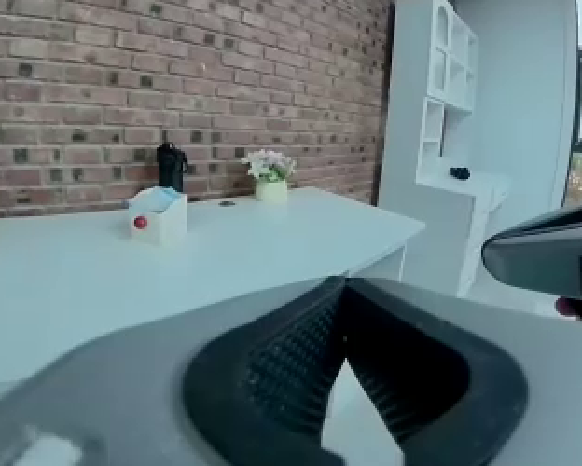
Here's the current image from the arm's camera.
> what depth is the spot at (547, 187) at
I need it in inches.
~68.5 inches
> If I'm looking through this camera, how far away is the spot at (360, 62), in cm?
~126.8 centimeters
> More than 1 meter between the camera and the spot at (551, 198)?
yep
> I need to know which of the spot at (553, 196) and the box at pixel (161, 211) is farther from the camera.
the spot at (553, 196)
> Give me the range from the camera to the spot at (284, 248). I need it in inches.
~28.9 inches
